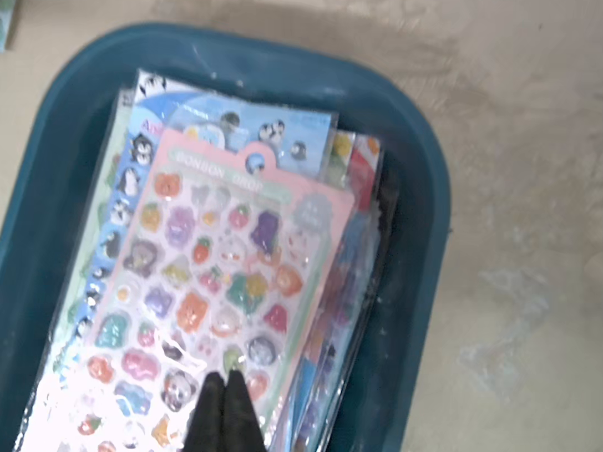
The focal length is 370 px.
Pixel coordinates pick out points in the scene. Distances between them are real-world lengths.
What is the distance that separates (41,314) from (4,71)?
0.15m

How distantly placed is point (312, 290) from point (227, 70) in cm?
9.7

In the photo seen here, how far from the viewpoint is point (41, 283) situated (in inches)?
6.24

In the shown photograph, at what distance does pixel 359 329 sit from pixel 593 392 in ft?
0.38

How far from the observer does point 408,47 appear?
0.692 feet

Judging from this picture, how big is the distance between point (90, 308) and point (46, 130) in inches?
3.14

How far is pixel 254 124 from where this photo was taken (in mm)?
172

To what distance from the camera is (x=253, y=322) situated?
6.54 inches

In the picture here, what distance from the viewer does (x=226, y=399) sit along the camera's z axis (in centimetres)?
8.5

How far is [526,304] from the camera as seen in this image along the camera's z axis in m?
0.21

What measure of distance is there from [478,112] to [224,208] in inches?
5.54

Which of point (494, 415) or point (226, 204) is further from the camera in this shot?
point (494, 415)

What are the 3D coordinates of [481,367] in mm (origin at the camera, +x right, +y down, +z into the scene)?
(84, 63, 213)

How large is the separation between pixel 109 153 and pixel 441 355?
19.0cm

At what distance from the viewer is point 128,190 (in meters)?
0.17

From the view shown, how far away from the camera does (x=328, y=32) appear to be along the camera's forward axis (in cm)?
20.9

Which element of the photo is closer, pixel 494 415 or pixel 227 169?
pixel 227 169

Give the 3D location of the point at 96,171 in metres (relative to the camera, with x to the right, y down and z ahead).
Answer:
(-0.102, -0.025, 0.169)

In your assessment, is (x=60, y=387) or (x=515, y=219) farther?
(x=515, y=219)

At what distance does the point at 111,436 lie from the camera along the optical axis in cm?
16.3

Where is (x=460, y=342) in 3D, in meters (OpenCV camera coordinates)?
(0.075, 0.052, 0.212)
